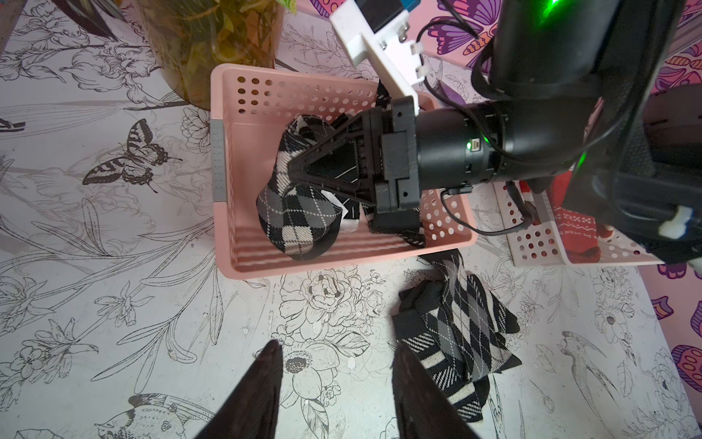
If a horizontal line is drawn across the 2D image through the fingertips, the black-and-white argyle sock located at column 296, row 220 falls above it.
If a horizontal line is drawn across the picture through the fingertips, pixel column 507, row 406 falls below it.
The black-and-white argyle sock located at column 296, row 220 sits 0.14 m from the gripper's fingertips.
